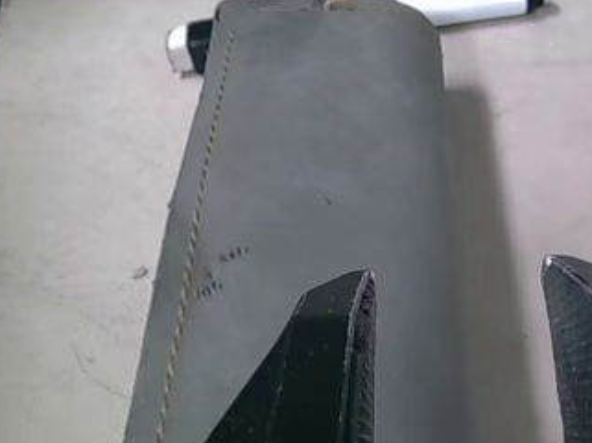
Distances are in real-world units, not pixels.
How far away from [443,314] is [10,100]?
6.90 inches

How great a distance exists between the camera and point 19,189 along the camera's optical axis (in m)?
0.220

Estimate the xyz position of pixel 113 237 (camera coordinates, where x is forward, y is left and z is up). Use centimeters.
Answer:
(19.8, 4.7, -0.4)

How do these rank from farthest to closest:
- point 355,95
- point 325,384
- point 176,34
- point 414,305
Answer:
point 176,34, point 355,95, point 414,305, point 325,384

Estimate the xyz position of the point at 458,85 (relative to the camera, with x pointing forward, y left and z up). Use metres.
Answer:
(0.203, -0.046, 0.038)

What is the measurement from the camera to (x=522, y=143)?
0.606 feet

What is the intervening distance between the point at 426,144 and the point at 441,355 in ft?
0.167

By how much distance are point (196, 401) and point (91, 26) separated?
180 mm

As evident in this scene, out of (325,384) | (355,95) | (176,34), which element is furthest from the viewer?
(176,34)

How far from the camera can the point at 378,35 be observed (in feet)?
0.574

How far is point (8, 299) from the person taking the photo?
0.194 meters

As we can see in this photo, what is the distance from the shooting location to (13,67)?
0.259 m

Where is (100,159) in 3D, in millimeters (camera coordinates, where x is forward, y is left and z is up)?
(219, 55, 18)

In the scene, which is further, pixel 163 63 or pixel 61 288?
pixel 163 63

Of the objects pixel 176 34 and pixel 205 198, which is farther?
pixel 176 34

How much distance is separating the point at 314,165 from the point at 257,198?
0.014 meters

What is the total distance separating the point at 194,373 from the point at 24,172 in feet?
0.402

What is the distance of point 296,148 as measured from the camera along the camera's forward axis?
6.04 inches

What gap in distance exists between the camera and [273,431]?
0.066 metres

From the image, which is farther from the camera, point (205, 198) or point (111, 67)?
point (111, 67)

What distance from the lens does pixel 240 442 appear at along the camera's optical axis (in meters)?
0.066

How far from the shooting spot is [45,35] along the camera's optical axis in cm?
26.7

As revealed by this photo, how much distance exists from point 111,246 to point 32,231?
0.085 feet
